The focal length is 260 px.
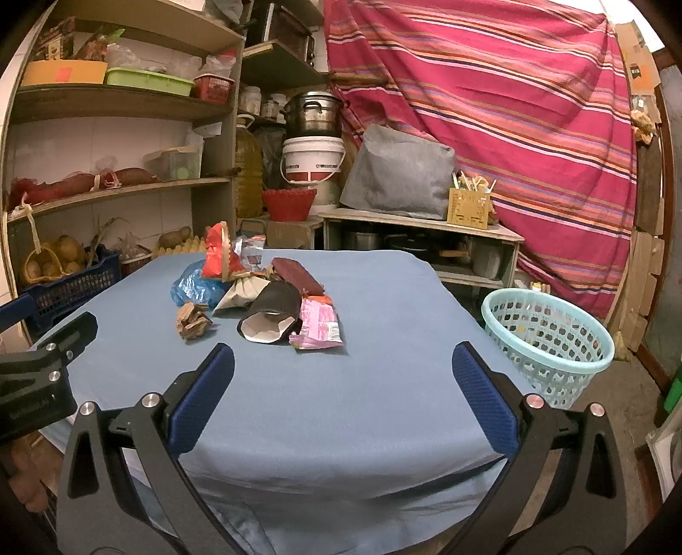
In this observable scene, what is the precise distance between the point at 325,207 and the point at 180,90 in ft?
2.639

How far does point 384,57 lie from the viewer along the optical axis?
1.011 meters

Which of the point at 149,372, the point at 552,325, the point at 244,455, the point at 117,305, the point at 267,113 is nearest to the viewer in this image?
the point at 244,455

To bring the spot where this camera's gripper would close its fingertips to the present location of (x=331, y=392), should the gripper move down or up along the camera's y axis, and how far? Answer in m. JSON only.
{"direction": "down", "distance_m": 0.076}

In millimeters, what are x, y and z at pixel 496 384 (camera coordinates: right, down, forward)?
(52, 38, 71)

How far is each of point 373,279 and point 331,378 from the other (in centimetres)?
28.4

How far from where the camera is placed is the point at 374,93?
1.102 metres

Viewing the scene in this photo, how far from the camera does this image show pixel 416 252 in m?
0.979

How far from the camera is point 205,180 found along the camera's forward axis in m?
0.807

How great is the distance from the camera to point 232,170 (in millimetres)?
895

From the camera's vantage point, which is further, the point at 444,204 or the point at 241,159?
the point at 241,159

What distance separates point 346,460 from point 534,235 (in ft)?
4.285

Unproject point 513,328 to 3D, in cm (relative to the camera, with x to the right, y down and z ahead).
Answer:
(34.0, 11.1, 43.0)

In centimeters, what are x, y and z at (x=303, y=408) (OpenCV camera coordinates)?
(-3.3, 12.0, 20.8)

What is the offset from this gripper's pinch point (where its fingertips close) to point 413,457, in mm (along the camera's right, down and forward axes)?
(56, 108, 34)

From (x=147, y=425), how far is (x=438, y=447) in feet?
0.663

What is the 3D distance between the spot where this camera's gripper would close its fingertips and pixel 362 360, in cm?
16.1

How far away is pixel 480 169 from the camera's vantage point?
40.29 inches

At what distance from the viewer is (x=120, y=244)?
0.620 metres

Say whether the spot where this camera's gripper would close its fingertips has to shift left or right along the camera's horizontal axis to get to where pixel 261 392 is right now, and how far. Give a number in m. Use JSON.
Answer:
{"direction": "left", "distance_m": 0.077}

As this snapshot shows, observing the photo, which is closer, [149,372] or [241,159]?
[149,372]

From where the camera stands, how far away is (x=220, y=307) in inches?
13.58

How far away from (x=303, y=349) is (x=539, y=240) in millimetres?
1267

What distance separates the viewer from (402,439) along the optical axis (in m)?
0.176

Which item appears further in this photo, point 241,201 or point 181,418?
point 241,201

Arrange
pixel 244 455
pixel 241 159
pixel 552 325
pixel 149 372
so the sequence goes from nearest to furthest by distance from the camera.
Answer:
pixel 244 455, pixel 149 372, pixel 552 325, pixel 241 159

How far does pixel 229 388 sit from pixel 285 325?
9.7 cm
